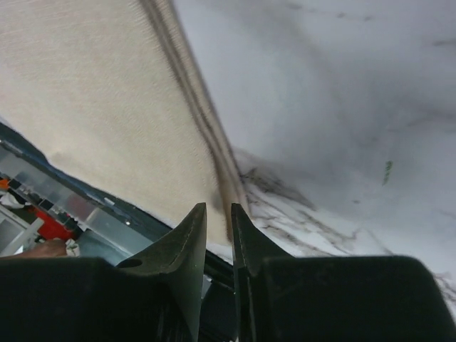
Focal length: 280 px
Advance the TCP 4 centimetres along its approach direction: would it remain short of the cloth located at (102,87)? yes
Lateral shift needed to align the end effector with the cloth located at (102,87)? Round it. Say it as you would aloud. left: six centimetres
